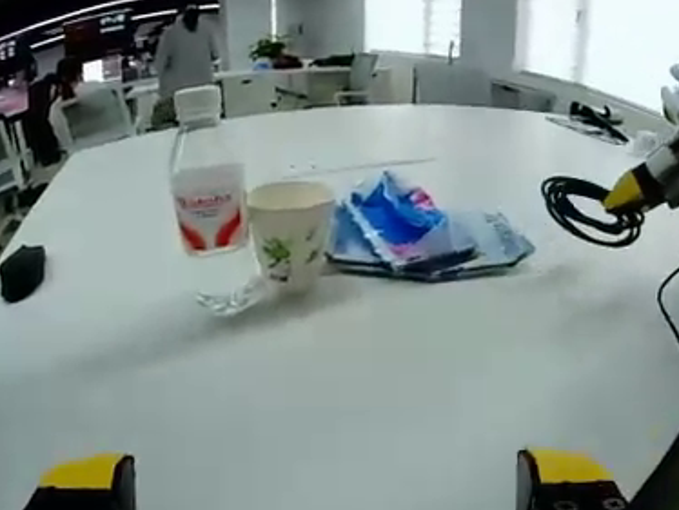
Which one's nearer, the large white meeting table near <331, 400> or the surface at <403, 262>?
the large white meeting table near <331, 400>
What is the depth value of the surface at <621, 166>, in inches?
33.7in
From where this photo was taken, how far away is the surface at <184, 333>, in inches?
11.2in
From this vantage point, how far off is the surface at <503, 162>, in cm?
70.4cm
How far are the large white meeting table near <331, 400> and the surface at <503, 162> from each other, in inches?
25.2in
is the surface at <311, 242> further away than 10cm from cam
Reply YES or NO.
YES
